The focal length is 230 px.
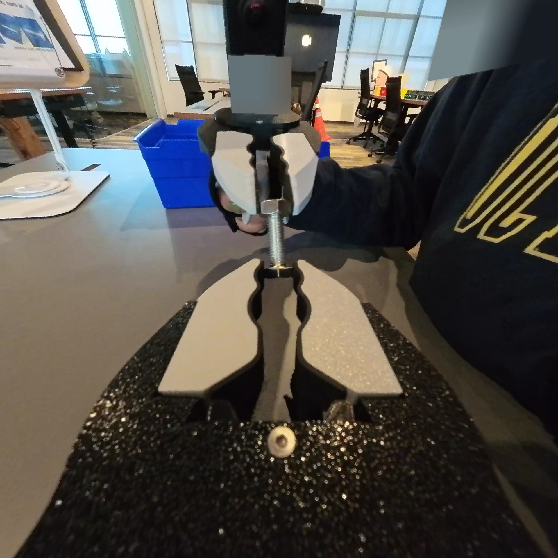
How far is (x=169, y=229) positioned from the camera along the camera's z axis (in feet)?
1.125

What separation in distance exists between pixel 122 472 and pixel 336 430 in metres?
0.044

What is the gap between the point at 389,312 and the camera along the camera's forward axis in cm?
23.7

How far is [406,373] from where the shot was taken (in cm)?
6.8

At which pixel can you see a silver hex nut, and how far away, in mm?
(271,207), 127 mm

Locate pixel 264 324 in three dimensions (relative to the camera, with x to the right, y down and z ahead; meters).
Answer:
(-0.013, 0.042, 0.218)

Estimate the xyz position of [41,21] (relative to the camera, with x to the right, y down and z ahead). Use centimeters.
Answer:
(-37.0, -40.2, 36.5)

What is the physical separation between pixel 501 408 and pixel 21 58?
0.706 m

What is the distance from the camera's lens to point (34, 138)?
103.18 inches

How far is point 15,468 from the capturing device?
0.430 ft

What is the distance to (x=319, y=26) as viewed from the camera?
4187 millimetres

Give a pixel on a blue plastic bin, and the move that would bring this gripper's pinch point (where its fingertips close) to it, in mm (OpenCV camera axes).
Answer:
[175,169], offset (-155, -154, 205)

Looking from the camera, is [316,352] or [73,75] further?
[73,75]

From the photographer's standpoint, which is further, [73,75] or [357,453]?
[73,75]

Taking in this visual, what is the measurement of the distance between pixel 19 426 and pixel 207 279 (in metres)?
0.169

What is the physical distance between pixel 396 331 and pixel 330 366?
3.0 cm

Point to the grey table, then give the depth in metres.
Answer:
(90,271), 0.263 metres

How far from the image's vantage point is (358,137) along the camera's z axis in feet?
14.055

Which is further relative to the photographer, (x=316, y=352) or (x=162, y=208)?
(x=162, y=208)

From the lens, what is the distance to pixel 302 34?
13.891ft

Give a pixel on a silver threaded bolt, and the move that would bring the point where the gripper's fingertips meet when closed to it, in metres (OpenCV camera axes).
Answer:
(275, 238), offset (-0.002, -0.013, -0.016)
